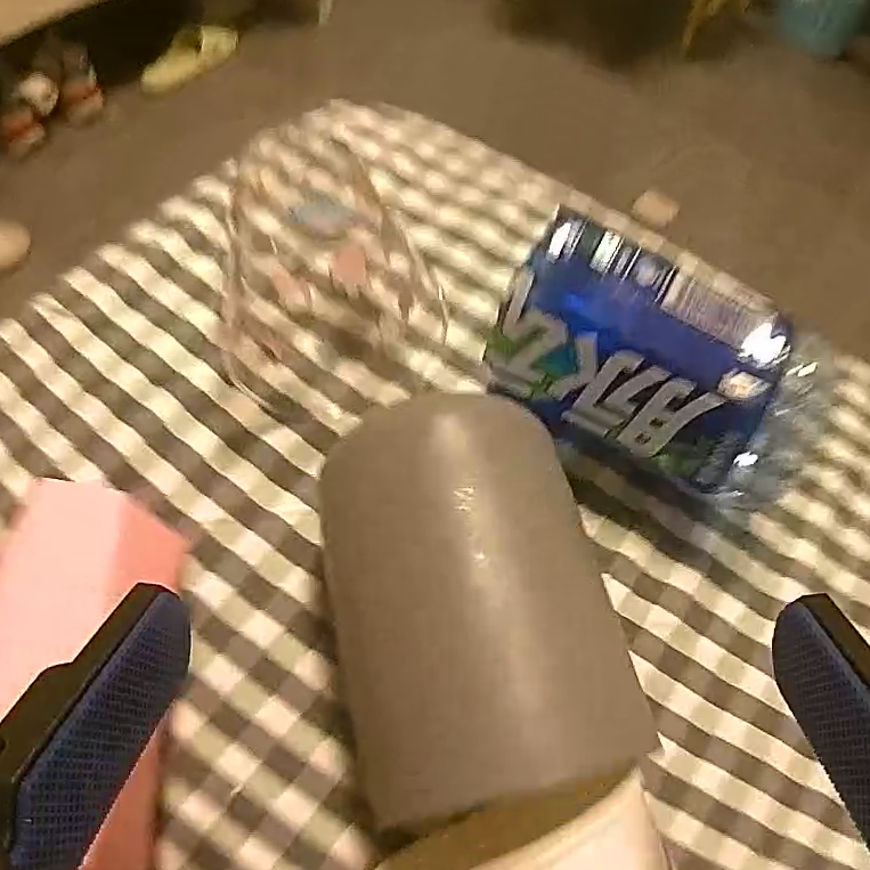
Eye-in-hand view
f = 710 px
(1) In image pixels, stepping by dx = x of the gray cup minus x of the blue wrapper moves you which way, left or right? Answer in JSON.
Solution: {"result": "left"}
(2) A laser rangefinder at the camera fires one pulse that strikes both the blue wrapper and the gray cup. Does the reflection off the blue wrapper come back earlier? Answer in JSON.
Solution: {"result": "no"}
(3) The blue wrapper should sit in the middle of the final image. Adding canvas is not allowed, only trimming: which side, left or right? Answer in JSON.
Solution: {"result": "left"}
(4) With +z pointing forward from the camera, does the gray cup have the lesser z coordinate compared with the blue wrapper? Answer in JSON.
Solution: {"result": "yes"}
